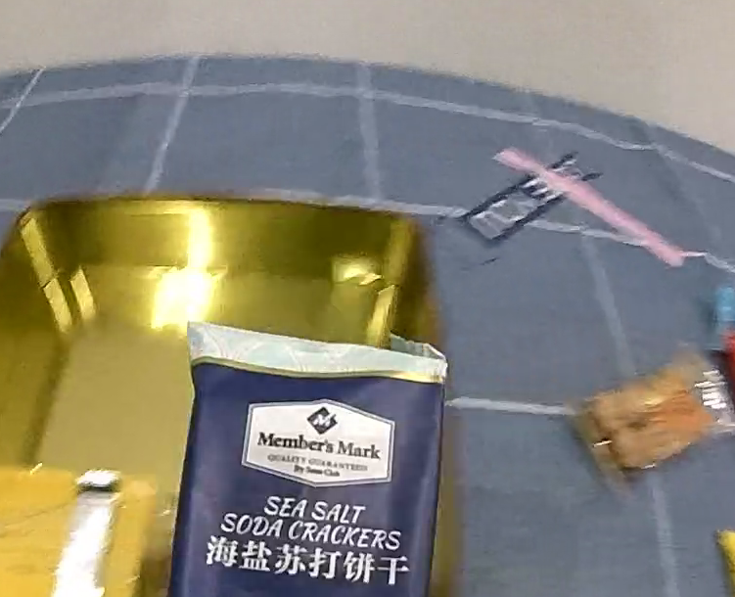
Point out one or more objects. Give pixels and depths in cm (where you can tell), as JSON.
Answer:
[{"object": "navy soda cracker packet", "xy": [302, 572], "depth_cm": 10.1}, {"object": "mirror-bright gold metal tin", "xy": [200, 258]}]

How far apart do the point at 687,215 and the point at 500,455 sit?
0.266m

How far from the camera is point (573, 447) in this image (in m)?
0.248

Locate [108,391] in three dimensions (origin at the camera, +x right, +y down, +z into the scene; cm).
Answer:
(-10.7, 3.5, 23.0)

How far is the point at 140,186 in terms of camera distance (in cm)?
32.0

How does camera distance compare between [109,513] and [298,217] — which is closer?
[109,513]

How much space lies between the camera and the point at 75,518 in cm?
15.3

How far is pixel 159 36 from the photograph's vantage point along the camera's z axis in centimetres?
41.5

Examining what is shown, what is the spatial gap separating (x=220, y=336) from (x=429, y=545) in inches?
2.43

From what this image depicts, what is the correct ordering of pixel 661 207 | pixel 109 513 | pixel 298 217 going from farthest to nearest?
pixel 661 207, pixel 298 217, pixel 109 513

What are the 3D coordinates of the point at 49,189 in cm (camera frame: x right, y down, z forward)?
(-17.8, -7.3, 31.2)

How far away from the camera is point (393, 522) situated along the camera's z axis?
109mm

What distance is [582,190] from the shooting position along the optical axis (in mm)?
377

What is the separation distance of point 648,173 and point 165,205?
34.4cm

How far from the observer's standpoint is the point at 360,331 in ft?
0.883

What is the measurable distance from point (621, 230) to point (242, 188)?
0.229 m

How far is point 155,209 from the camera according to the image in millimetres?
247

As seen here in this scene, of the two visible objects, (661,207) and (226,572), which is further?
(661,207)
